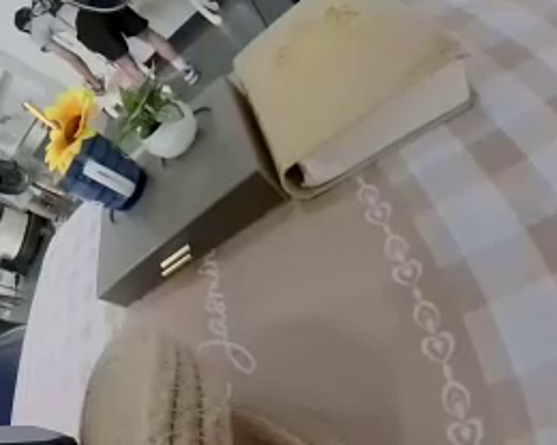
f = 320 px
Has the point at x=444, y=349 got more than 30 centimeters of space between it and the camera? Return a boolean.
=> False
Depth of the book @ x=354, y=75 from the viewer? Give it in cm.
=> It's roughly 26 centimeters from the lens.
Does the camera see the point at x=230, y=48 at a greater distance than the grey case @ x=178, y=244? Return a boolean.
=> True
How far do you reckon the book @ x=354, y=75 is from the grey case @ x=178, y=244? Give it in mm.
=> About 201 millimeters.
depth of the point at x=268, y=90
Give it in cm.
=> It's 31 centimeters away.
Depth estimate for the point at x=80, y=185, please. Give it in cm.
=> Maybe 31 centimeters.
